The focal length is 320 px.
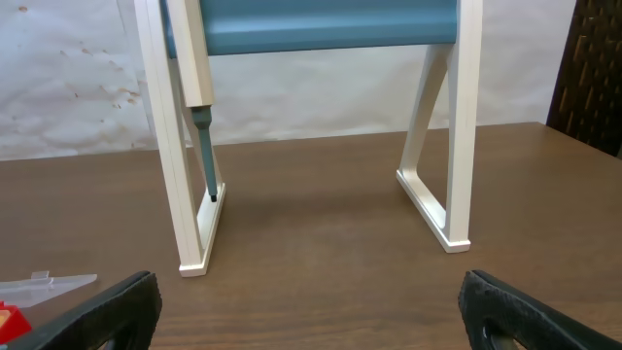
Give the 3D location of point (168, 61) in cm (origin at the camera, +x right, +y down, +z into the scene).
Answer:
(-12.2, -10.1, 27.7)

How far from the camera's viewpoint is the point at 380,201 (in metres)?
0.439

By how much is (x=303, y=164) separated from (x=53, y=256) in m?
0.354

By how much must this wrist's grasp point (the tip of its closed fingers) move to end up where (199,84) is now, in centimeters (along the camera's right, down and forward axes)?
(-8.7, -10.5, 15.5)

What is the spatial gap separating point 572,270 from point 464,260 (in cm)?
10.3

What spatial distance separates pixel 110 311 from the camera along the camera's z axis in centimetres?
7.4

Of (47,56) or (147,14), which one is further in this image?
(47,56)

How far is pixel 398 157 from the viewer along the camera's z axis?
1.803 ft

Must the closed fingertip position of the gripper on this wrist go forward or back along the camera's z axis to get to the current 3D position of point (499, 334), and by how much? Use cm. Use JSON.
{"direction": "back", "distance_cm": 1.8}

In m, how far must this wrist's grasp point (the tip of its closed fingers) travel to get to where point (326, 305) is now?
0.216

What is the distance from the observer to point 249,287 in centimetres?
31.7

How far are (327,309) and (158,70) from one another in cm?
26.0

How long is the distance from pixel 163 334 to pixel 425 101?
0.361 metres

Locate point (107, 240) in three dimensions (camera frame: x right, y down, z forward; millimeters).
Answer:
(-246, 78, 387)

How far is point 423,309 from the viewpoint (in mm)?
288

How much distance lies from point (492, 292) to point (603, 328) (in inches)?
11.27

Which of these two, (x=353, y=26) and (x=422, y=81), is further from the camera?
(x=422, y=81)

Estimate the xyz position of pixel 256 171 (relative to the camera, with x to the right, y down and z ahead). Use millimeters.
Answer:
(-86, -9, 524)

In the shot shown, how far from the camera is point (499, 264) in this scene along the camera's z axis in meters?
0.330

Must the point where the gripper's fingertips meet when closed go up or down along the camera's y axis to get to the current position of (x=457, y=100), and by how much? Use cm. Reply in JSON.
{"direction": "up", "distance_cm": 10.2}

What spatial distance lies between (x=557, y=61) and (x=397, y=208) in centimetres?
50.8

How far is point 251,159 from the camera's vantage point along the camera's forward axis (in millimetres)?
564

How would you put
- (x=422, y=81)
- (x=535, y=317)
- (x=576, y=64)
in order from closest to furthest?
(x=535, y=317)
(x=422, y=81)
(x=576, y=64)

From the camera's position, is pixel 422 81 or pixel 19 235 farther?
pixel 19 235

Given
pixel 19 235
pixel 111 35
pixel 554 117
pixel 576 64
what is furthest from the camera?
pixel 554 117

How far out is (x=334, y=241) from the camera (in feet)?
1.217

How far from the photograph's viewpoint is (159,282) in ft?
1.069
